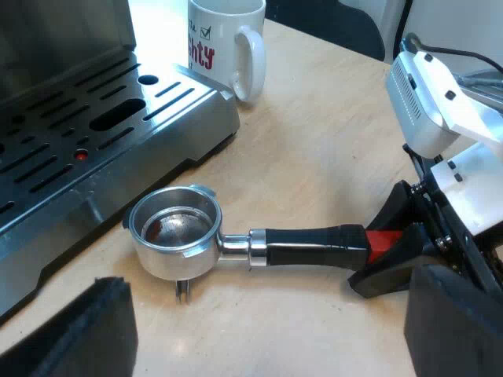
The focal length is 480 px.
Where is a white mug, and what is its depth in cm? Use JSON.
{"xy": [225, 42], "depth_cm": 48.8}
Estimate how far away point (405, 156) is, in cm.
49.1
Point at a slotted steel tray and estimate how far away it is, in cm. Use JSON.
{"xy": [100, 126], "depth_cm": 39.2}
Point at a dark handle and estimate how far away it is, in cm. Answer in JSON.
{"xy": [341, 247], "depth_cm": 32.1}
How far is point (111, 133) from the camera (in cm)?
37.5
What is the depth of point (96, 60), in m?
0.449
